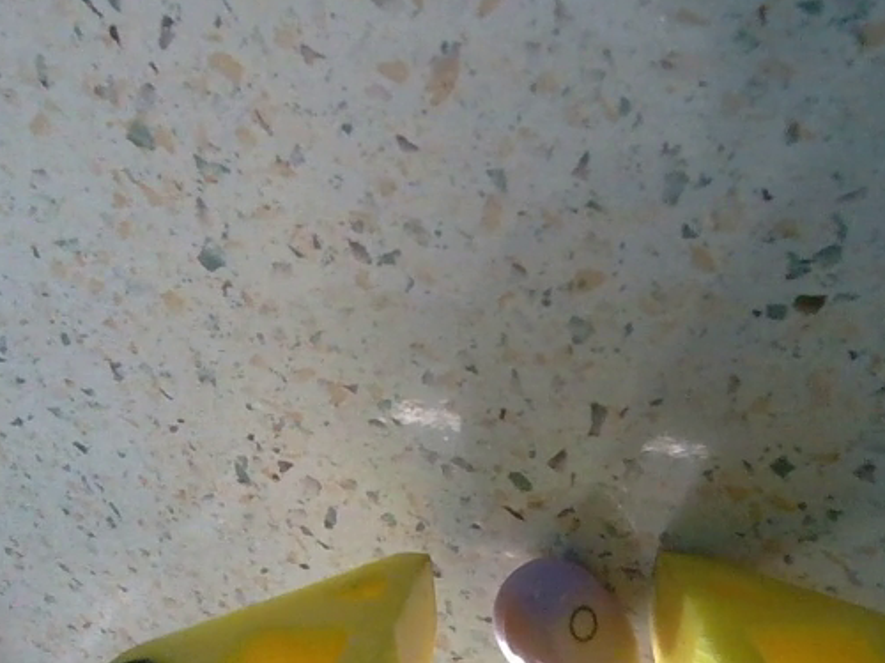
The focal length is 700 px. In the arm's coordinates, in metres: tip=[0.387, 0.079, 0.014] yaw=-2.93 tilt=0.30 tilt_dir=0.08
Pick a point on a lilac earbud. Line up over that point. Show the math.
Lilac earbud: pixel (561, 628)
Where the gripper would land: (542, 587)
Error right in the picture ≈ 0.005 m
Error up in the picture ≈ 0.000 m
Picture right, in the arm's axes = (cos(yaw), sin(yaw)) = (cos(-2.93), sin(-2.93)) = (-0.978, -0.210)
Picture up, in the arm's axes = (-sin(yaw), cos(yaw)) = (0.210, -0.978)
Move = error right × picture right + error up × picture up = 0.005 × (-0.978, -0.210) + 0.000 × (0.210, -0.978) = (-0.005, -0.001) m
New position = tip + move = (0.387, 0.079) + (-0.005, -0.001) = (0.382, 0.078) m
Length of the move = √((-0.005)² + (-0.001)²) = 0.005 m
Lined up before the move (within 0.02 m)? 0.005 < 0.02, so yes
